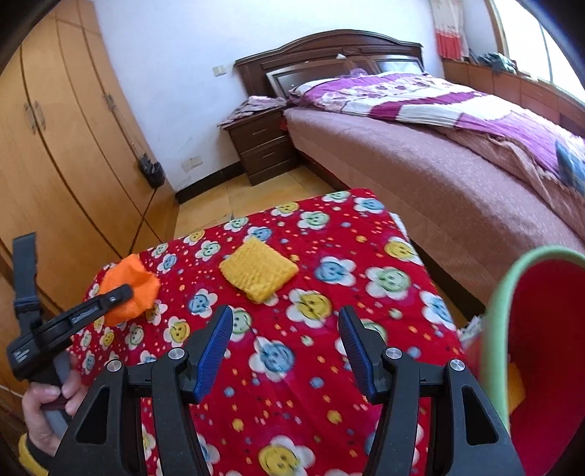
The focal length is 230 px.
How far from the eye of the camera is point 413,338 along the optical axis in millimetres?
140

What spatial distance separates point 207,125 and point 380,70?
5.477ft

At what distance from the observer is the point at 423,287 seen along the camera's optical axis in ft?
0.546

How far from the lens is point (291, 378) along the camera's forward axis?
0.151 meters

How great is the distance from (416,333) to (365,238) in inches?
4.53

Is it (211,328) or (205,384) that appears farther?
(211,328)

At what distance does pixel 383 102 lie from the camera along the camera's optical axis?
0.865 meters

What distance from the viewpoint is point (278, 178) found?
162.6 cm

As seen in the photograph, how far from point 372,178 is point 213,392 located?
85.0cm

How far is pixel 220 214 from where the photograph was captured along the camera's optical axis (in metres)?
1.509

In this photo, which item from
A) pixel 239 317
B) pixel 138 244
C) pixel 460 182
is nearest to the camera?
pixel 239 317

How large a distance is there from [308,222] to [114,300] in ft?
0.796

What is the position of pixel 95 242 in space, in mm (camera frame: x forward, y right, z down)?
(607, -707, -28)

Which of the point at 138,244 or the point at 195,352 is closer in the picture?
the point at 195,352

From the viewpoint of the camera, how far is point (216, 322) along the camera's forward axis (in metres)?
0.097

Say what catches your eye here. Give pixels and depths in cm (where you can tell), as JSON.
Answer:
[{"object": "yellow foam net", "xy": [257, 272]}, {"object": "green-rimmed red bin", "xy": [549, 329]}, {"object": "dark nightstand", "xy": [262, 146], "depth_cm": 149.4}, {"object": "bed", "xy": [457, 157], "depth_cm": 47.7}]

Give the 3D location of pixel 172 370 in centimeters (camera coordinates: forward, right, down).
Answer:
(6.3, -3.9, 4.1)

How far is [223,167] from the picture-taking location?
180.4 cm
